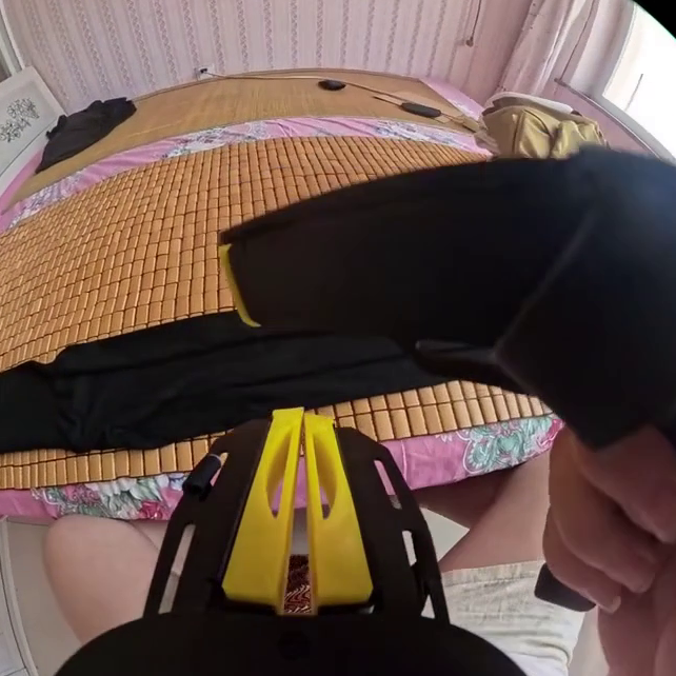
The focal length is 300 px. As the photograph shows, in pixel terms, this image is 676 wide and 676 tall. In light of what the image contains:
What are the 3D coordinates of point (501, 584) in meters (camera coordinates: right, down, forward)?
(0.194, 0.253, 0.223)

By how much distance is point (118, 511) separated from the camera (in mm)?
315

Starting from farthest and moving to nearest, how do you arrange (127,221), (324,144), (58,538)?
(324,144) → (127,221) → (58,538)

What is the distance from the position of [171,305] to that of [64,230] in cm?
53.6

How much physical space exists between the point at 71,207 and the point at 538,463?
1.310m

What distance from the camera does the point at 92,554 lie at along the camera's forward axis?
23.8cm

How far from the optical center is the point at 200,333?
0.438m

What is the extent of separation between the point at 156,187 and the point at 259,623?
907 millimetres

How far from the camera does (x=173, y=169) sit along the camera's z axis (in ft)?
2.344

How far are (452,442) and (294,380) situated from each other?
25.1cm

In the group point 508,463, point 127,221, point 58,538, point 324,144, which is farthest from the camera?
point 324,144

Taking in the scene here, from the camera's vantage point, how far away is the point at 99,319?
44.8cm

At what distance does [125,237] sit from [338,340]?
0.544 m

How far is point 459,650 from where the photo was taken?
0.108 ft

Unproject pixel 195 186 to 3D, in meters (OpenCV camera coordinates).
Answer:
(-0.340, -0.400, 0.663)

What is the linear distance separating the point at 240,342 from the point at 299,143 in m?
0.690

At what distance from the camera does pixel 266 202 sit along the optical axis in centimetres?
63.4

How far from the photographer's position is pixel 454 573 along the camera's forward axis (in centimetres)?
27.0

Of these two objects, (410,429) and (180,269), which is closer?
(410,429)

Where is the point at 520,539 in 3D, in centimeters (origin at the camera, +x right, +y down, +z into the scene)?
(24.6, 23.7, 28.1)

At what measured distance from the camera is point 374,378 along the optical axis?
16.99 inches

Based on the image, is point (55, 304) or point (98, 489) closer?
point (98, 489)
